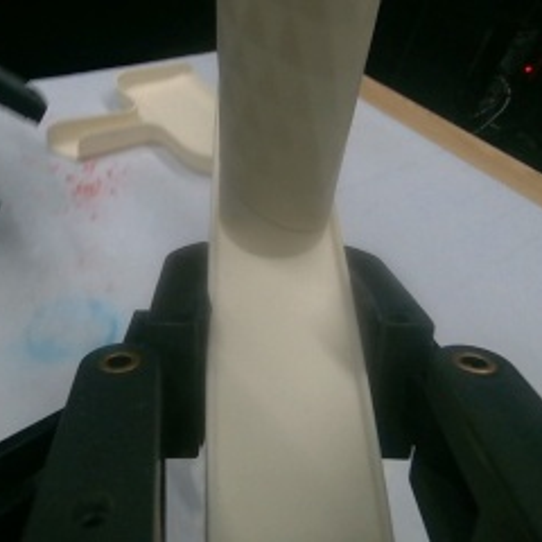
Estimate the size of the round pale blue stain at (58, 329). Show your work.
Actual span ≈ 4.8 cm
Edge pixels: (25, 329), (116, 329)
Span in pixels = 116 - 25 = 91 px
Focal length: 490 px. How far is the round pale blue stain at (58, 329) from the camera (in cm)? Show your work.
Depth = focal length · actual span / span in pixels = 490 · 4.8 / 91 = 25.8 cm
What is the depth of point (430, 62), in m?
1.488
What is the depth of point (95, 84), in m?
0.479
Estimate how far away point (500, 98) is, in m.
1.677
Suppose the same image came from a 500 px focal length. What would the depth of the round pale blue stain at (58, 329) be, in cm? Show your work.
Depth = focal length · actual span / span in pixels = 500 · 4.8 / 91 = 26.4 cm
